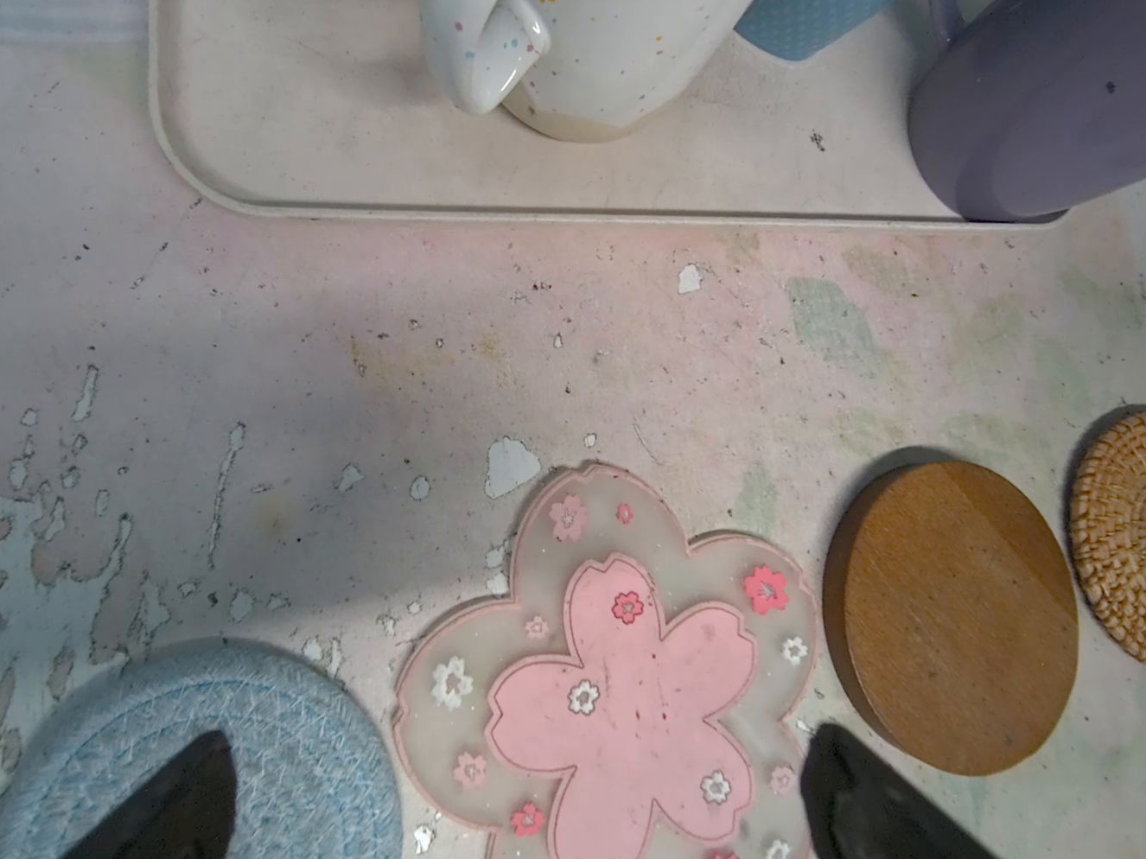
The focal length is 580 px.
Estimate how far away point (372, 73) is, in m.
0.210
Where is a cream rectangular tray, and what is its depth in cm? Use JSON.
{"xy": [305, 118], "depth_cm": 20.3}
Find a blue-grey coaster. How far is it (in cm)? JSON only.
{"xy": [316, 828], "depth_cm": 17.4}
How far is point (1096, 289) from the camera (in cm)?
28.1
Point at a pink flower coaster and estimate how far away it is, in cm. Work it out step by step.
Location: (599, 702)
Edge pixels: (405, 669), (807, 686)
Size in pixels = sqrt((807 - 405)**2 + (686 - 669)**2) = 402 px
Physical size ~ 14.8 cm
Depth = focal length * physical size / size in pixels = 580 * 14.8 / 402 = 21.4 cm
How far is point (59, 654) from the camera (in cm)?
17.0
